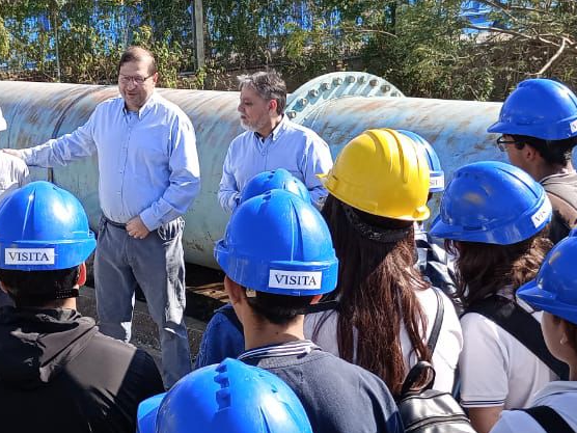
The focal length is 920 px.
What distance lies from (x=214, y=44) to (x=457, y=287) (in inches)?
494

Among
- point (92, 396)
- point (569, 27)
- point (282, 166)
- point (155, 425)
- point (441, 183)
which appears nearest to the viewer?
point (155, 425)

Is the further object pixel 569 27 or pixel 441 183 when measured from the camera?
pixel 569 27

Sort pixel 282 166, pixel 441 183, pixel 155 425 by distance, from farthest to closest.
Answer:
pixel 282 166 → pixel 441 183 → pixel 155 425

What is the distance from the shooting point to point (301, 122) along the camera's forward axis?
17.5 ft

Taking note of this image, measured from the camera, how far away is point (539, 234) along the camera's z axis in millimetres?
2635

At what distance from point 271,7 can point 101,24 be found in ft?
9.63

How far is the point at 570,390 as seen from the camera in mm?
1909

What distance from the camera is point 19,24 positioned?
12772mm

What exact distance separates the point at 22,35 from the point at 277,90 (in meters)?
9.43

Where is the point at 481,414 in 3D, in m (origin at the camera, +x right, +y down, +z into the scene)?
(0.48, 0.50, 2.35)

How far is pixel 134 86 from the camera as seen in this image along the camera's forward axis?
4.48m

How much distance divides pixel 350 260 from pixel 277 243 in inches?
15.4

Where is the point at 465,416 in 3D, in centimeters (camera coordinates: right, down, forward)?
(41, 47, 218)

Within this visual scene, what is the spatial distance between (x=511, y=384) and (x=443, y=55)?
308 inches

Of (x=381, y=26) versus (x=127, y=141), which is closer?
(x=127, y=141)

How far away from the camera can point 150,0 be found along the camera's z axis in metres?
14.1

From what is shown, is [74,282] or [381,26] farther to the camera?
[381,26]

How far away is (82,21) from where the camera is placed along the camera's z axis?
13.4m

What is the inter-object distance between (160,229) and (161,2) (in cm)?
1039

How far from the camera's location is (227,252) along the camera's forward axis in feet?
6.87

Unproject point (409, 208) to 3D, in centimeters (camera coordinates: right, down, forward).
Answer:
(31, -2, 244)

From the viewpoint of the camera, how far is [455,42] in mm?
10074
